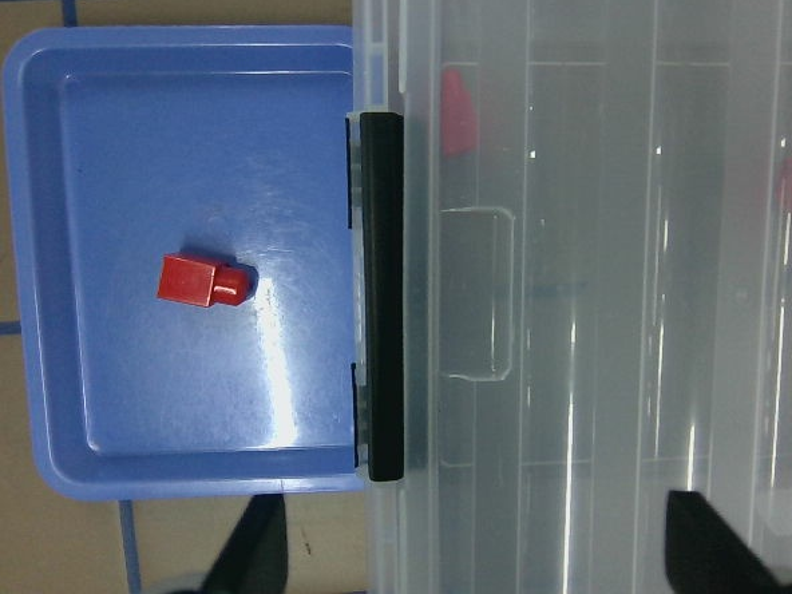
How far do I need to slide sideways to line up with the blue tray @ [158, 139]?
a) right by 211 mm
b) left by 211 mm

b

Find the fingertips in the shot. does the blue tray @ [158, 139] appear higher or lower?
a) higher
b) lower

a

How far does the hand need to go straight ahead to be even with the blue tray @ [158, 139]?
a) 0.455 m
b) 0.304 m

b

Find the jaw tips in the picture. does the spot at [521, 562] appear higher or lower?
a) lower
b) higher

a

